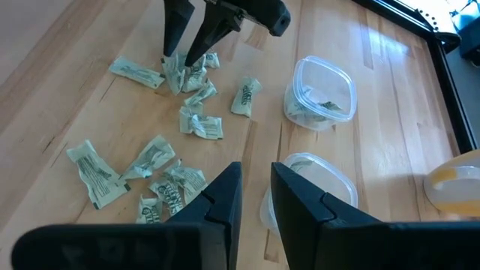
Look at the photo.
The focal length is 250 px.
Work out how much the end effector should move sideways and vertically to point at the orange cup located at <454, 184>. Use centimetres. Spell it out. Right twenty-seven centimetres; down twelve centimetres
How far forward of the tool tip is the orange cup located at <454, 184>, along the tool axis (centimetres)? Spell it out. Eighteen centimetres
